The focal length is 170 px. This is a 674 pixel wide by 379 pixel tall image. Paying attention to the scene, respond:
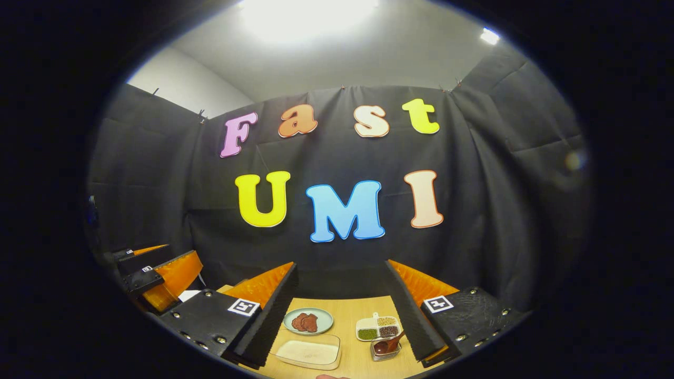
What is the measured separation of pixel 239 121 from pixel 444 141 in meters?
1.237

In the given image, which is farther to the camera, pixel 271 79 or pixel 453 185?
pixel 271 79

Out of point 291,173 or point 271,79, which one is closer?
point 291,173

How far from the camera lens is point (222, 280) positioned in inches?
26.84

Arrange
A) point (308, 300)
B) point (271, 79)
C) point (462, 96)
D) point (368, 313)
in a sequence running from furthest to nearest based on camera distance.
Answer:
point (271, 79)
point (462, 96)
point (308, 300)
point (368, 313)

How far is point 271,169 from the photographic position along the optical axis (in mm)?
794

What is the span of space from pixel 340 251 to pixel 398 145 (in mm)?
667

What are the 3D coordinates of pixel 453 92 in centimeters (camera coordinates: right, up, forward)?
(85.7, 84.5, 81.6)

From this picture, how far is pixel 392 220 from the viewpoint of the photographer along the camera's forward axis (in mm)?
739

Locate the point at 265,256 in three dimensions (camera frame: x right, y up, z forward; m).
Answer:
(-0.362, -0.357, 0.729)

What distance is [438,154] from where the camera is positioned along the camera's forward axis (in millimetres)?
774

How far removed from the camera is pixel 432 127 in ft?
2.685

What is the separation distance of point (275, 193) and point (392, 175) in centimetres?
57.0

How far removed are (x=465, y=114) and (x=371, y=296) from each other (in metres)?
1.336

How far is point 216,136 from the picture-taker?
0.799m

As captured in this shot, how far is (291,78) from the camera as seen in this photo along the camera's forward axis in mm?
1714

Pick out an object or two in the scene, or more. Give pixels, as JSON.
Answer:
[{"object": "small clear holder", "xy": [384, 351]}]

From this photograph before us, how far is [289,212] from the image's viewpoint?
76.3 centimetres
